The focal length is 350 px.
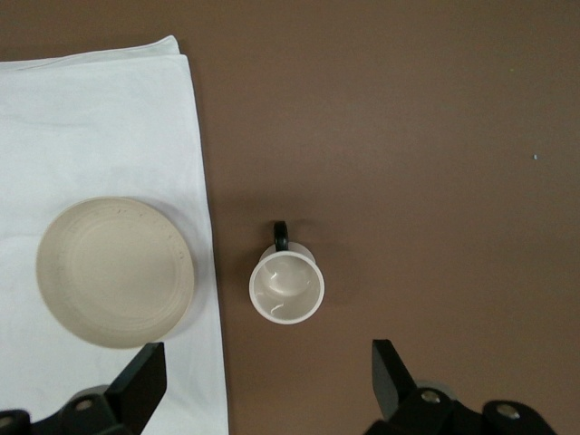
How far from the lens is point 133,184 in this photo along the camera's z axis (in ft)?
1.647

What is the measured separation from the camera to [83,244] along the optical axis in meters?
0.511

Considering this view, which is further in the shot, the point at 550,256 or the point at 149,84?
the point at 550,256

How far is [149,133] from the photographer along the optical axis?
0.493 m

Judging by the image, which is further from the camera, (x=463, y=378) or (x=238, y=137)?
(x=463, y=378)

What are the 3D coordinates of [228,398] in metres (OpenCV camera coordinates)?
(-0.101, 0.285, 0.555)

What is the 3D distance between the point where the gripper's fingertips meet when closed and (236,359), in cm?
42.1

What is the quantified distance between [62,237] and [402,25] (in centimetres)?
56.6

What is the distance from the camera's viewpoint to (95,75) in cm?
48.2

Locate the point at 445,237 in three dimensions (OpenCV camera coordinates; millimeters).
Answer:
(227, 28, 518)

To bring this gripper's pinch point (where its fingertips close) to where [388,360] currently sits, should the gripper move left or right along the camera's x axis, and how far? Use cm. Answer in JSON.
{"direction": "right", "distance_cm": 4.6}

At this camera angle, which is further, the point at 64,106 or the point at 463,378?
the point at 463,378

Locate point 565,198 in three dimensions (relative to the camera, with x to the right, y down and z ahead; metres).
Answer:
(0.400, -0.029, 0.509)

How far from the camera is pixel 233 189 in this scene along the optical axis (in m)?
0.510

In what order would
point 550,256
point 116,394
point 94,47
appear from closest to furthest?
point 116,394 → point 94,47 → point 550,256

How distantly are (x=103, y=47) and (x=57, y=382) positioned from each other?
20.06 inches

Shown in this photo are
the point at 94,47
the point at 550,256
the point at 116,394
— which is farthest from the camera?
the point at 550,256

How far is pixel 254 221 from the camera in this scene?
517 millimetres

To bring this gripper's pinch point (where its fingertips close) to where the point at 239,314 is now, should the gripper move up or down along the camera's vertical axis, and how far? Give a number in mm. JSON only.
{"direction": "down", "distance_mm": 87}

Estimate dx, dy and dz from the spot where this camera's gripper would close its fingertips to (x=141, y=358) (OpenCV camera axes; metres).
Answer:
(-0.046, -0.007, -0.033)

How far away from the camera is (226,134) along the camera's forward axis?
498mm

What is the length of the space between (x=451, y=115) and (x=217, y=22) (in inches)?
13.83

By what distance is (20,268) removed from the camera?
520mm

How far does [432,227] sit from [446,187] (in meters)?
0.062

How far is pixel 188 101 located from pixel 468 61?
0.395 m

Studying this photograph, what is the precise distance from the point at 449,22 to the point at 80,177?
0.562m

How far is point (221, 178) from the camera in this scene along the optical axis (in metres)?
0.507
